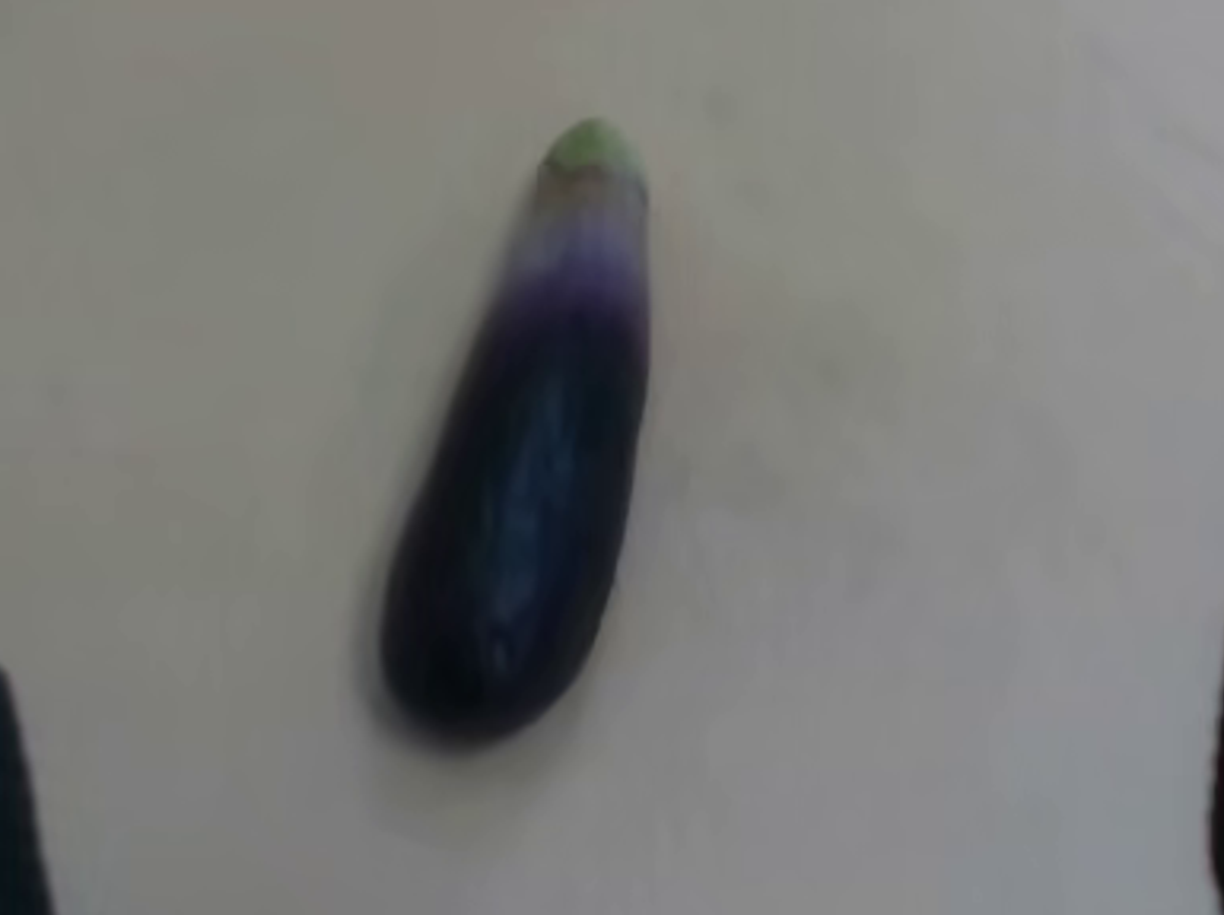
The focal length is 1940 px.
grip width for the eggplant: 4.0 centimeters
